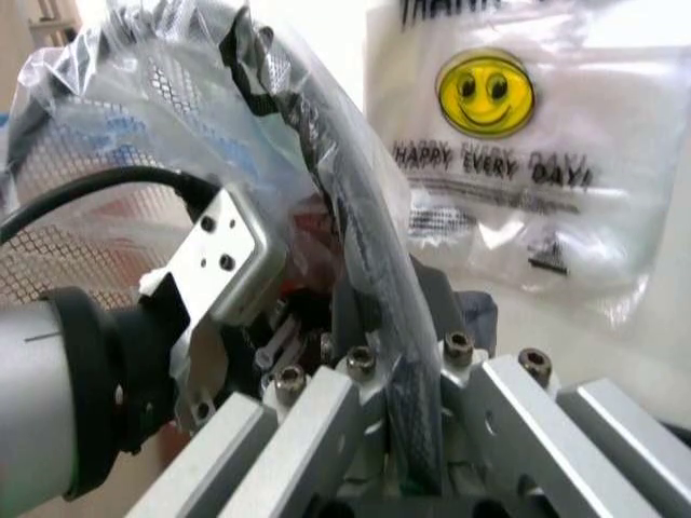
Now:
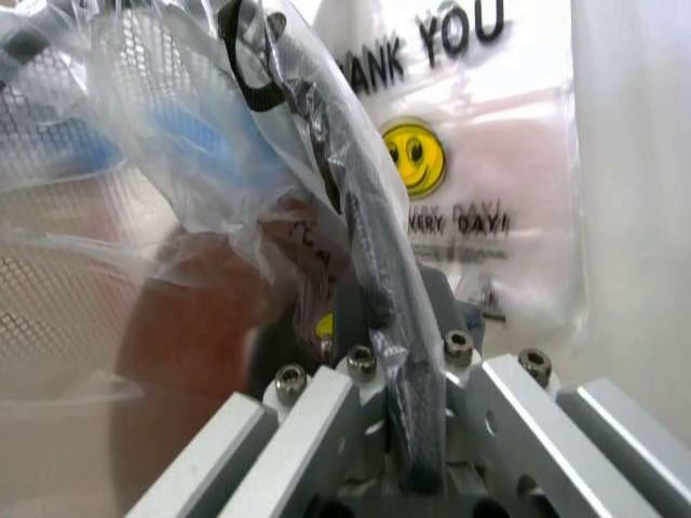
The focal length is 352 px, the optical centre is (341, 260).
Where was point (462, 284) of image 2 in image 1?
[524, 232]
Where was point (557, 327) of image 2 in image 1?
[621, 286]
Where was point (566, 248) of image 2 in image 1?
[649, 213]
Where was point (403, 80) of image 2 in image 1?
[498, 7]
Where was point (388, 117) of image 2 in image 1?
[470, 45]
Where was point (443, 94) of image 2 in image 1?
[547, 31]
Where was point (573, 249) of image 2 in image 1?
[656, 215]
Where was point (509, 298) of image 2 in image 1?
[573, 252]
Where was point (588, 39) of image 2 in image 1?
out of view
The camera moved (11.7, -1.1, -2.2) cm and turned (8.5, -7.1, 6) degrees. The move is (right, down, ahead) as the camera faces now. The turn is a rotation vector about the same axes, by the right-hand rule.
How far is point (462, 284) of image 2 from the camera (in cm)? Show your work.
Match in image 1: (524, 232)
Lens distortion: small
With the camera's turn undone = (524, 232) rotated by (-8.5, 7.1, -6) degrees = (581, 261)
Parallax in x = 581 − 462 = 119 px
Pixels from centre = 581 − 341 = 240 px
Depth = (focal length × move right − pixels from centre × move ahead) ÷ parallax = (352 × 11.7 − 240 × (-2.2)) ÷ 119 = (4118.4 − (-528)) ÷ 119 = 4646.4 ÷ 119 = 39.0 cm
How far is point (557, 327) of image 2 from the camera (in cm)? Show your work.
Match in image 1: (621, 286)
Lens distortion: small, but non-square pixels can throw off triangulation
Estimated depth ≈ 32.4 cm
